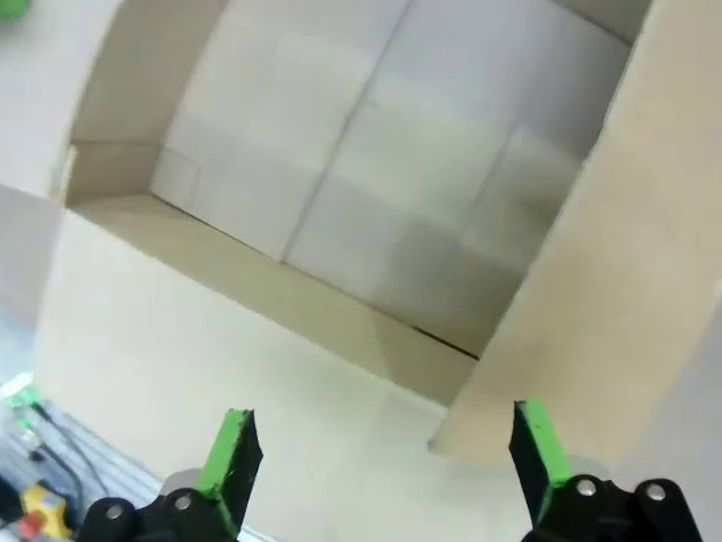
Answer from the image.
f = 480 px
The distance from the camera to the box seen at (x=377, y=139) is 301 mm.
Of the point at (x=48, y=439) and the point at (x=686, y=130), the one in front from the camera's view is the point at (x=686, y=130).
From the camera's viewpoint, the closer of the point at (x=698, y=65) and the point at (x=273, y=504) is the point at (x=698, y=65).
Between the point at (x=686, y=130) and the box seen at (x=377, y=139), the distance is 191 mm.
The camera is separated from the point at (x=83, y=131) by 235 mm.
Looking through the camera, the point at (x=356, y=111) is about 299 mm away.
